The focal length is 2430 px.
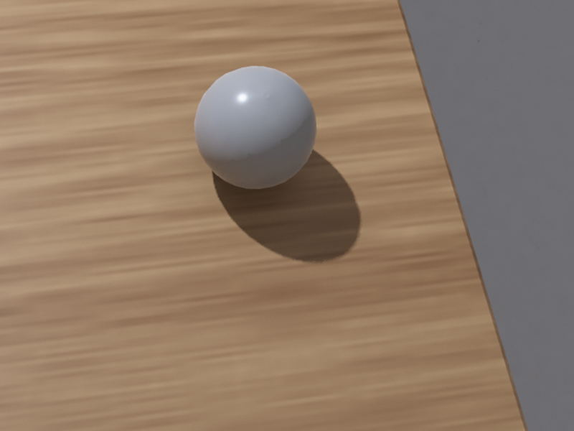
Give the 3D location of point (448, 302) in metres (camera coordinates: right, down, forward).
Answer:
(0.057, 0.031, 0.852)

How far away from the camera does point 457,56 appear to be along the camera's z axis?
1.717m

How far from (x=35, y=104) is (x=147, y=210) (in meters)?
0.057

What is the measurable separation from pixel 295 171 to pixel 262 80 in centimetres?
3.5

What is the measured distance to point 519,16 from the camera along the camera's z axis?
1745mm

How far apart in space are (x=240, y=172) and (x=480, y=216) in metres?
0.834

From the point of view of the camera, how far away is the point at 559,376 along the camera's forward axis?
1.605 meters

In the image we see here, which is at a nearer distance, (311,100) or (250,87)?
(250,87)

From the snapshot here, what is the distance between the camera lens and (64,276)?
829mm

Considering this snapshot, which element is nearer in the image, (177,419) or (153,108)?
(177,419)

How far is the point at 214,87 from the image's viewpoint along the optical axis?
839 millimetres

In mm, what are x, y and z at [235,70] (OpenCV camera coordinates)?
(-18, -51, 845)

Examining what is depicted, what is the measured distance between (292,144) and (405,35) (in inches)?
3.75

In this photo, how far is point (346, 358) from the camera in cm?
83.4

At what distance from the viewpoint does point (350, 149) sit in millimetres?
876

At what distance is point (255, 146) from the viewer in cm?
82.7
